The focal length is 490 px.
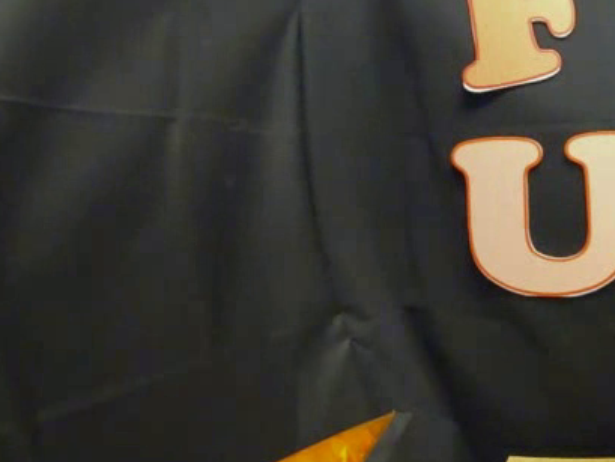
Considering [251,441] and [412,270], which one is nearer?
[251,441]

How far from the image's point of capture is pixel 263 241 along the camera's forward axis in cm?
82.6

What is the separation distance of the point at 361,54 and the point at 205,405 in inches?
30.44

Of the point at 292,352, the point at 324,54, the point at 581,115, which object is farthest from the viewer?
the point at 324,54

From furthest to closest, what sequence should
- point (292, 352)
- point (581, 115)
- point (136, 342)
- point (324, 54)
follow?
point (324, 54), point (292, 352), point (581, 115), point (136, 342)

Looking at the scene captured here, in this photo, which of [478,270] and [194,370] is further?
[478,270]

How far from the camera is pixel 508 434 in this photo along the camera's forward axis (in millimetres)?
864

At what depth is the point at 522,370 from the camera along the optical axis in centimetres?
82.2

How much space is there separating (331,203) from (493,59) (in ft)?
1.428

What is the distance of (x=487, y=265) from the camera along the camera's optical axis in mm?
817

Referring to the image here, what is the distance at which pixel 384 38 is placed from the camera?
90.0cm

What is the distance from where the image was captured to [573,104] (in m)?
0.694

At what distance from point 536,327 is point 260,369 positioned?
0.497m

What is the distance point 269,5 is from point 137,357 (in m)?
0.742

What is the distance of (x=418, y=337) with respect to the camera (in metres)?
0.940

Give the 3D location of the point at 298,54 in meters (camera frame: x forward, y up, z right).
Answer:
(0.945, 0.400, -0.043)

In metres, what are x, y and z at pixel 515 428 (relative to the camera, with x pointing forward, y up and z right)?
(0.852, -0.473, 0.382)

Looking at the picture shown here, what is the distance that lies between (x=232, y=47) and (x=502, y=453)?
1.055 m

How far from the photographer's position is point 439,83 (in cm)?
83.5

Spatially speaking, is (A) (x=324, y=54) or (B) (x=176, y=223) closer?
(B) (x=176, y=223)

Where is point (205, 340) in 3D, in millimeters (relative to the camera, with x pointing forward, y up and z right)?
(699, -179, -164)

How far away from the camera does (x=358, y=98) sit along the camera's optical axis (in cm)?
92.7

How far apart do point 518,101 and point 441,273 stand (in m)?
0.394
